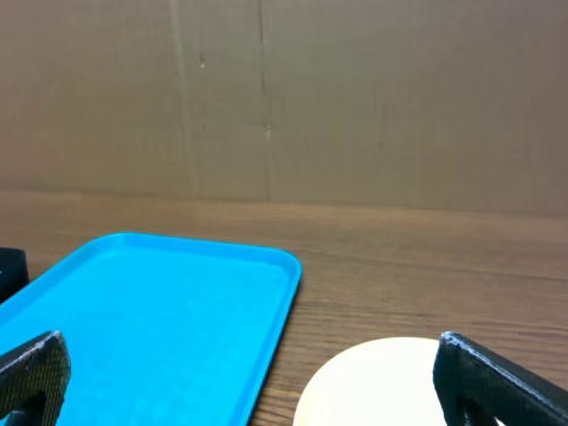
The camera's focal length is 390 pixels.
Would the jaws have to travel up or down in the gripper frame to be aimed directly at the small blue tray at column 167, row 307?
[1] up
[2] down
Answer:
[2] down
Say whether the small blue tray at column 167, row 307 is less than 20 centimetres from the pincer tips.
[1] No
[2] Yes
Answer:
[1] No
